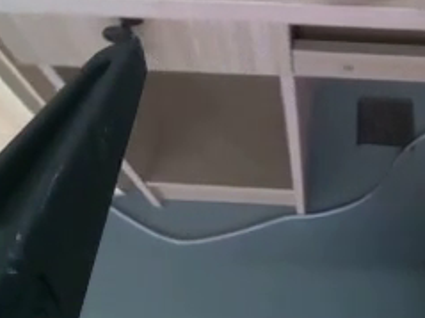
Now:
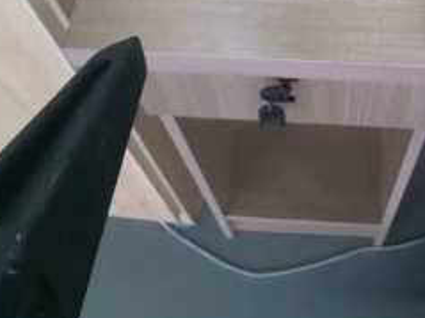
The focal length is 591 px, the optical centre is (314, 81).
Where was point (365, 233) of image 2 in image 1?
[287, 201]
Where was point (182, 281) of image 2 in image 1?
[109, 248]
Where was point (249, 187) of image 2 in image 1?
[171, 155]
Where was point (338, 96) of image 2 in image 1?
[183, 38]
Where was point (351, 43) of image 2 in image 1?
out of view
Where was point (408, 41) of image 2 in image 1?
out of view
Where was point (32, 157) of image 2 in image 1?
on the gripper
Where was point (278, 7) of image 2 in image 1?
out of view
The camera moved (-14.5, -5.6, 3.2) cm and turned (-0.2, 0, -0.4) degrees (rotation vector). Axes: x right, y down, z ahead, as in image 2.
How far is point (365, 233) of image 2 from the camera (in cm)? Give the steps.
Same point in image 1: (287, 201)
Lens distortion: small
With the camera's turn undone = (287, 201) rotated by (0.2, 0, 0.4) degrees = (286, 199)
Disparity in x = 286 - 365 = -79 px
Pixels from centre = 286 - 314 = -28 px
Depth = (focal length · move right - pixels from centre · move ahead) / disparity = (591 · (-14.5) - (-28) · 3.2) / (-79) = (-8569.5 - (-89.6)) / (-79) = -8479.9 / (-79) = 107.3 cm
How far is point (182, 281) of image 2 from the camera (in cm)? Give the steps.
Same point in image 1: (109, 248)
Lens distortion: small
With the camera's turn undone = (109, 248) rotated by (0.2, 0, 0.4) degrees = (108, 244)
Disparity in x = 108 - 182 = -74 px
Pixels from centre = 108 - 314 = -206 px
Depth = (focal length · move right - pixels from centre · move ahead) / disparity = (591 · (-14.5) - (-206) · 3.2) / (-74) = (-8569.5 - (-659.2)) / (-74) = -7910.3 / (-74) = 106.9 cm
